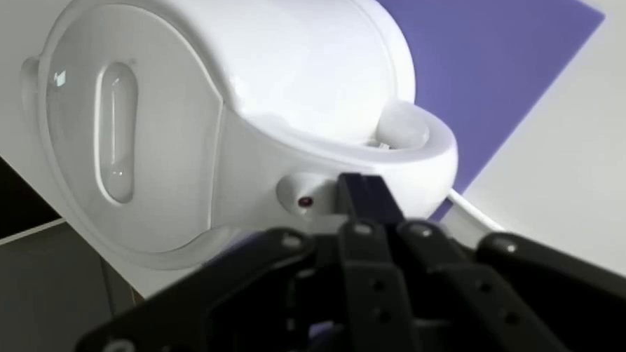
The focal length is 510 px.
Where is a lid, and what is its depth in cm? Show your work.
Location: (169, 129)
Edges: (125, 248), (133, 7)
Apparent size = √((133 - 125)² + (248 - 7)²) = 241 px
Physical size ≈ 10.4 cm
Depth = focal length · physical size / apparent size = 510 · 10.4 / 241 = 22.0 cm
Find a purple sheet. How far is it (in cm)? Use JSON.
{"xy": [472, 17], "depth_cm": 30.1}
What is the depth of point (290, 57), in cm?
22.0
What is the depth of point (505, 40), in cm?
29.3
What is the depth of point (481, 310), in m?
0.091
